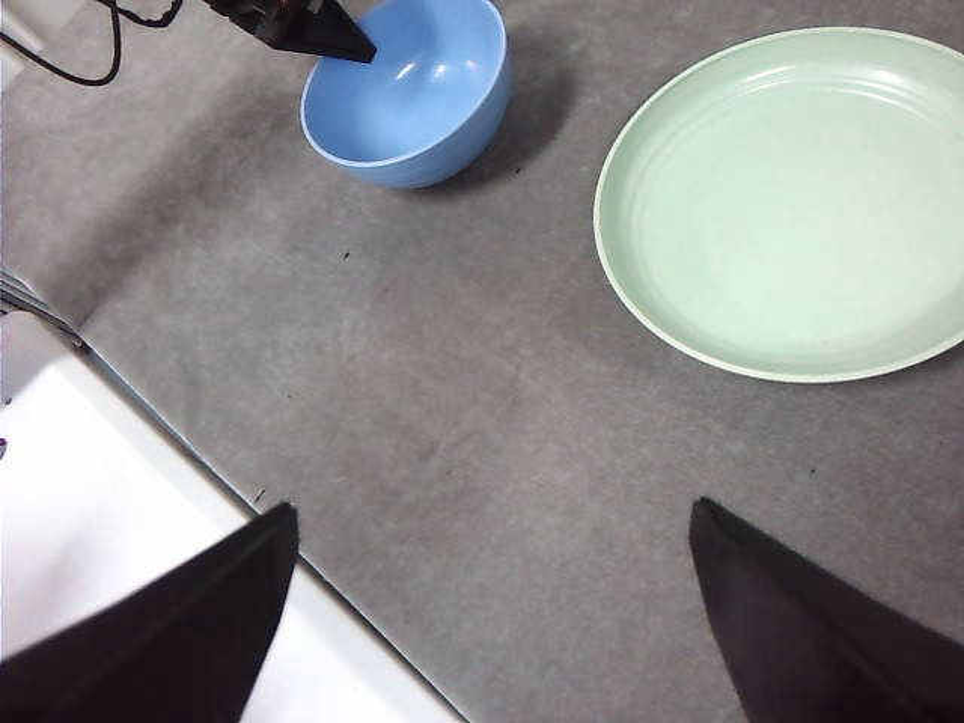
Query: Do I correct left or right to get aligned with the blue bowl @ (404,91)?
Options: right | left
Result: left
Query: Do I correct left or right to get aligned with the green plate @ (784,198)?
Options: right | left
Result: right
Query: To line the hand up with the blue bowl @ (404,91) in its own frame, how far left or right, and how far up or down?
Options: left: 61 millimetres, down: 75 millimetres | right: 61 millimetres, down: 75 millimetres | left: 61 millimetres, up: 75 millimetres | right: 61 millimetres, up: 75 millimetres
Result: left: 61 millimetres, up: 75 millimetres
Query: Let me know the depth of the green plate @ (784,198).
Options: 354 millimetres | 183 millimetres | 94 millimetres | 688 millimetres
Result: 354 millimetres
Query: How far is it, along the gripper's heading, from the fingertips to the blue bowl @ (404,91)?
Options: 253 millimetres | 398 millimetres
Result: 398 millimetres
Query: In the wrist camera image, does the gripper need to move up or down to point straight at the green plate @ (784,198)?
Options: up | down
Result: up
